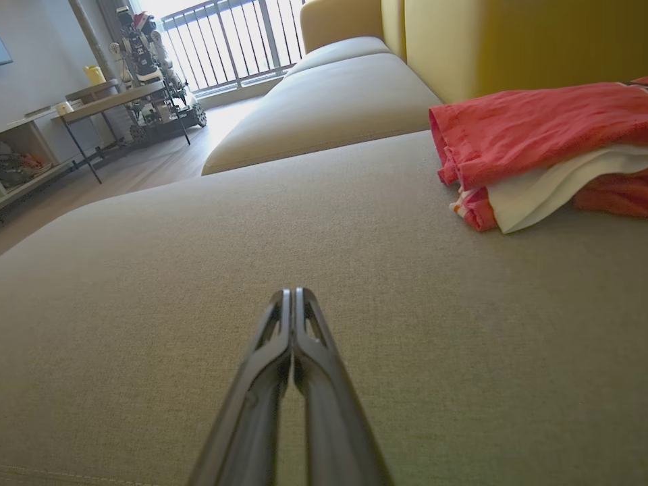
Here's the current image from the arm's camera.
does the camera sit more than 100 millimetres from the point at <76, 426>
Answer: yes
i need the depth for the point at <380, 206>
Answer in mm.
Answer: 313 millimetres
Depth to the point at <61, 52>, please. Answer in mm.
Answer: 2741 millimetres
Which has the lower depth value, the point at <534, 168> or the point at <585, 434>?
Answer: the point at <585, 434>
